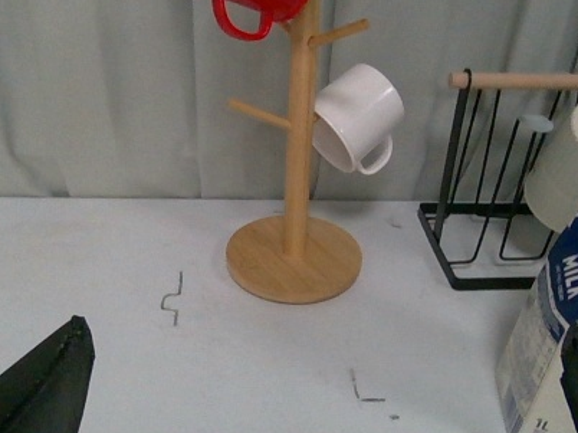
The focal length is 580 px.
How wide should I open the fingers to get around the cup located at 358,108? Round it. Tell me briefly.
In reality, the cup located at 358,108 is 8 cm wide.
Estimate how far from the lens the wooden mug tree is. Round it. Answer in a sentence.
The image puts the wooden mug tree at a depth of 53 cm.
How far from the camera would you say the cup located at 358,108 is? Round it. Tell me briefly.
The depth of the cup located at 358,108 is 47 cm.
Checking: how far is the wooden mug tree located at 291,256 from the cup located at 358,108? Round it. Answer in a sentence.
Measured in 3D, the distance from the wooden mug tree located at 291,256 to the cup located at 358,108 is 15 cm.
